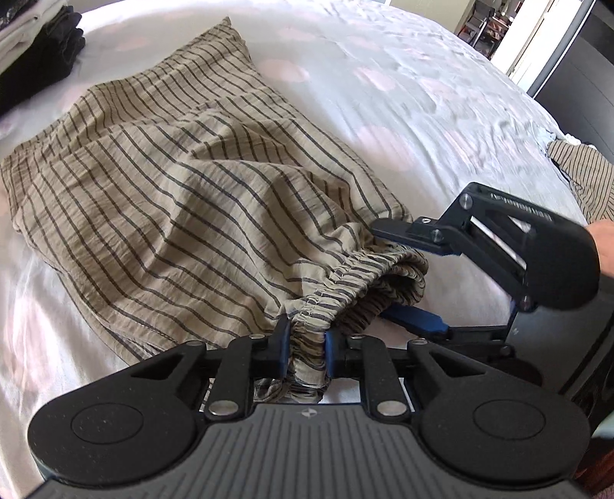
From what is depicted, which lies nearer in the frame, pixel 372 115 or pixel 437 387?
pixel 437 387

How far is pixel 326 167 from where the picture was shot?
20.9 cm

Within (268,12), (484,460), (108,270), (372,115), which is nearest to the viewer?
(484,460)

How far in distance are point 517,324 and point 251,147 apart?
20.9 cm

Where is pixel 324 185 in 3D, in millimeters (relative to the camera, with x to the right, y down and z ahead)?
(10, -50, 196)

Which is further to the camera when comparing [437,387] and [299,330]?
[299,330]

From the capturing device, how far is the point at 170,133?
0.18 meters

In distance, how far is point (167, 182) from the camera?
0.561 feet

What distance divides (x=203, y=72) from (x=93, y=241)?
0.815 ft

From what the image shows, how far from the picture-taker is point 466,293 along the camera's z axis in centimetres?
22.6

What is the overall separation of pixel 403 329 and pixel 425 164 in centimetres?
19.9

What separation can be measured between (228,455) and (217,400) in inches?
0.78

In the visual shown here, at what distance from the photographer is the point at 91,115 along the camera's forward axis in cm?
20.1

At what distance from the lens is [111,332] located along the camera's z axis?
0.475ft

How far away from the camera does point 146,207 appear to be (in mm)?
168

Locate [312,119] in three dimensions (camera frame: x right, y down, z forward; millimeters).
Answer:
(3, -149, 288)

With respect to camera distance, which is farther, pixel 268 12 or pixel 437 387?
pixel 268 12

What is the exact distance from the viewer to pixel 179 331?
142mm

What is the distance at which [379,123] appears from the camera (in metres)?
0.32

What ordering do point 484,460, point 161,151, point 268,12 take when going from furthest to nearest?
point 268,12 > point 161,151 > point 484,460

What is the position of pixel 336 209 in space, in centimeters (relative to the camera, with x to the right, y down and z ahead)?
(1.8, -3.1, 18.5)

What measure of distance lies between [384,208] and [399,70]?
0.40 metres

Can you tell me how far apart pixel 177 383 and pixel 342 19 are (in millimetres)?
816
